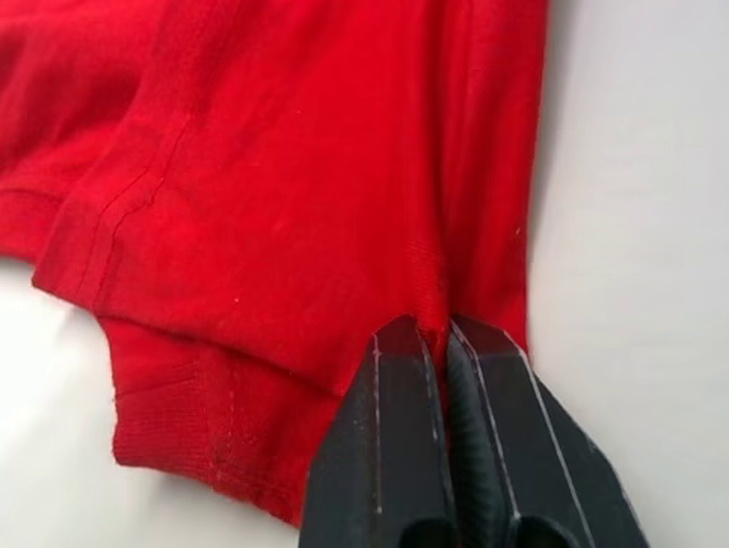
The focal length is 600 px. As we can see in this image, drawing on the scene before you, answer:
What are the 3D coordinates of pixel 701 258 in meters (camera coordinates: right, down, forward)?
(0.052, -0.002, 0.091)

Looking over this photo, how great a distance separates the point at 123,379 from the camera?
11.5 cm

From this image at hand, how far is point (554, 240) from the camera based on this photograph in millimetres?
100

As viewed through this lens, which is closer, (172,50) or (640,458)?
(640,458)

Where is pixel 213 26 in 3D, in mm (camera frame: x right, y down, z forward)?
(-35, -58, 139)

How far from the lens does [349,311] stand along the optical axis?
10.3 centimetres

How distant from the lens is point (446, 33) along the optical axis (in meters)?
0.111

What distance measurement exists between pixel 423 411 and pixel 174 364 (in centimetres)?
6.2

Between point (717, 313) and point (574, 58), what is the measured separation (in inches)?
2.19

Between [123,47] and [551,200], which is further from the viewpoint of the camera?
[123,47]

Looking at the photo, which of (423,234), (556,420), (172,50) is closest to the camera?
(556,420)

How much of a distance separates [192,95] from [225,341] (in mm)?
64

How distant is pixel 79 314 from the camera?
5.73 inches

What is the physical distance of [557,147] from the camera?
0.347ft

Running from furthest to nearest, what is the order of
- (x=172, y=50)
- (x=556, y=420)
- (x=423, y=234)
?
(x=172, y=50), (x=423, y=234), (x=556, y=420)

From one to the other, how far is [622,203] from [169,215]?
9.1 cm

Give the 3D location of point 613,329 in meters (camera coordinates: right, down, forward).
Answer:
(0.039, 0.009, 0.092)

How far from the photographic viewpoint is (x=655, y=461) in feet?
0.274

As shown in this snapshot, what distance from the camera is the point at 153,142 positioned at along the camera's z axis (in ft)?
0.461

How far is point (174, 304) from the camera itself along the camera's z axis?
0.118 meters

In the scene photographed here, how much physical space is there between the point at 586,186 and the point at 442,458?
0.197ft

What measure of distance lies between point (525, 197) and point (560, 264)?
0.013m

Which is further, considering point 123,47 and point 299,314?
point 123,47
